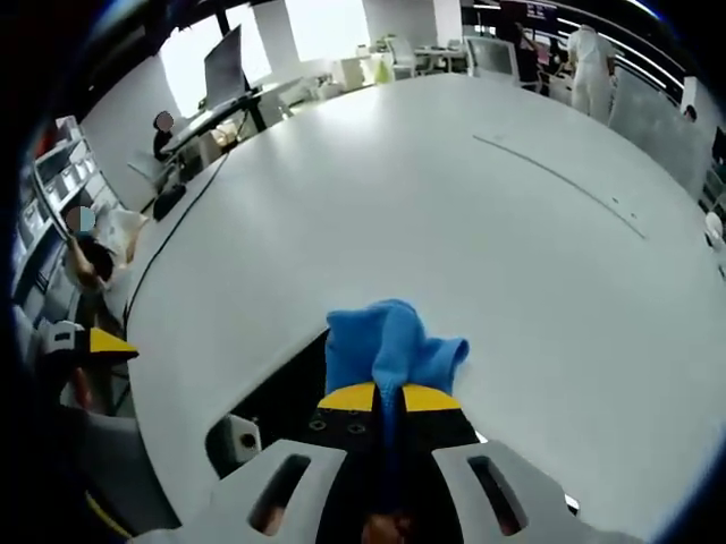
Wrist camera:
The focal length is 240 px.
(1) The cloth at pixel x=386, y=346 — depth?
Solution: 4.6in
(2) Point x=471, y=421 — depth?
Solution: 4.5in
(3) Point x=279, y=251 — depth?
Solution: 8.3in
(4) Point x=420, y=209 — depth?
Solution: 8.5in
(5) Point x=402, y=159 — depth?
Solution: 10.7in
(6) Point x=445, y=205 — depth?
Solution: 8.4in
